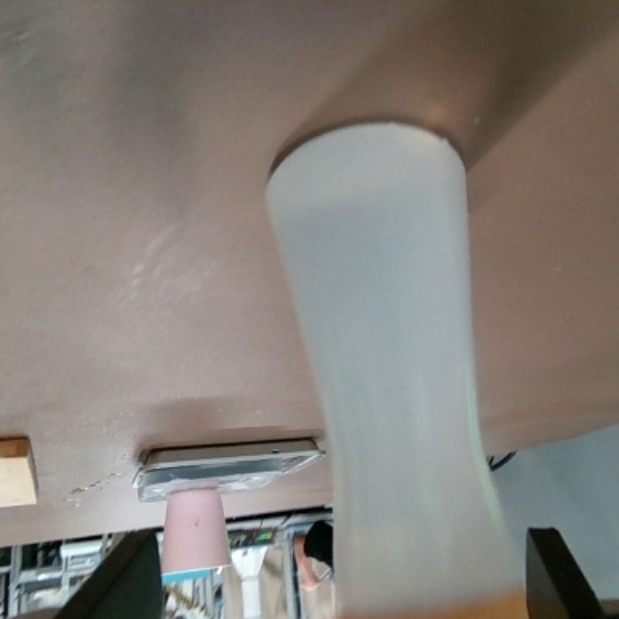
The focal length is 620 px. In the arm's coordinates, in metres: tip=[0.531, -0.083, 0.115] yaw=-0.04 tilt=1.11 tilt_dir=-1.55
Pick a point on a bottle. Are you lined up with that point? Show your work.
Bottle: at (386, 407)
Where the gripper would land if lowered straight down: (345, 536)
Offset right in the image ≈ 0.016 m
Offset up in the image ≈ 0.002 m
Image right, in the arm's axes = (cos(yaw), sin(yaw)) = (cos(-0.04), sin(-0.04)) = (0.999, -0.040)
Image up, in the arm's axes = (-sin(yaw), cos(yaw)) = (0.040, 0.999)
Move = offset right × image right + offset up × image up = 0.016 × (0.999, -0.040) + 0.002 × (0.040, 0.999) = (0.016, 0.001) m
Target = tip + move = (0.531, -0.083) + (0.016, 0.001) = (0.547, -0.082) m
Length of the move = √(0.016² + 0.001²) = 0.016 m
Lined up (within 0.02 m)? 0.016 < 0.02, so yes
